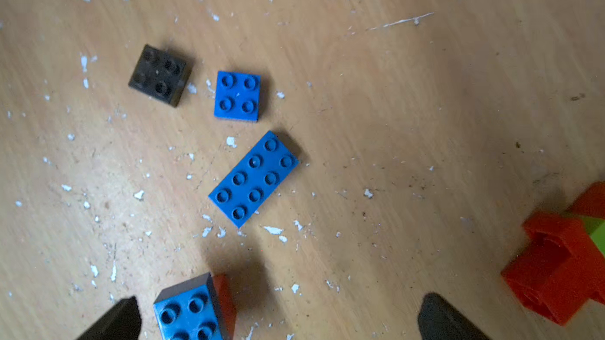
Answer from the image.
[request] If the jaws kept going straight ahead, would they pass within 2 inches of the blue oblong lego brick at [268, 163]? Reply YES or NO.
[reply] YES
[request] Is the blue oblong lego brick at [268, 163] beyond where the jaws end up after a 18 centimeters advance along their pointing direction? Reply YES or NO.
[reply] NO
